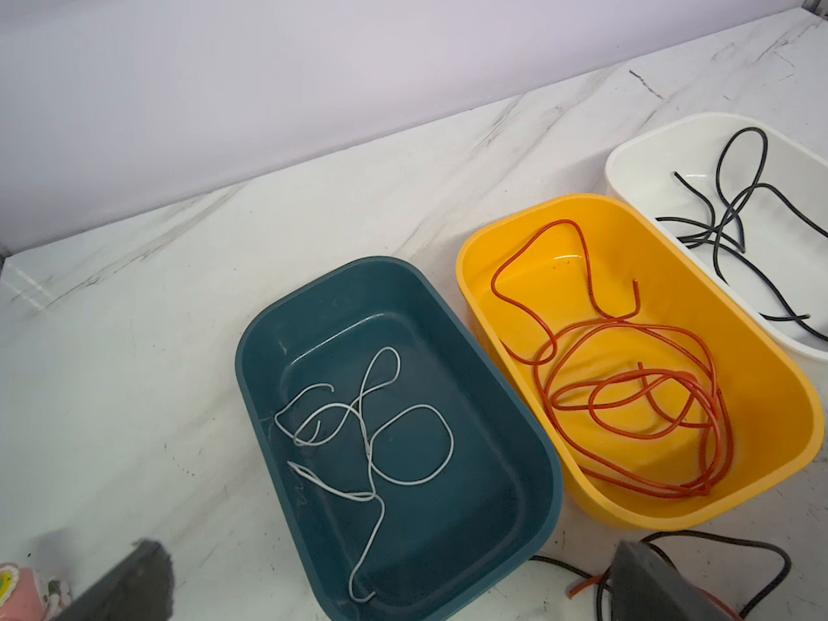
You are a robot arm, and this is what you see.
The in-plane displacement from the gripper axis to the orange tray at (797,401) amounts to 25.7 cm to the right and 8.0 cm down.
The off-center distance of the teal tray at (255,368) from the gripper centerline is 10.8 cm to the left.
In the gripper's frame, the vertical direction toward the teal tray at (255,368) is down.
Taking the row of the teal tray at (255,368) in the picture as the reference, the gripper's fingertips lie below it.
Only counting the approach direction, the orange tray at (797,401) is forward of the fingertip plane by 16.2 cm.
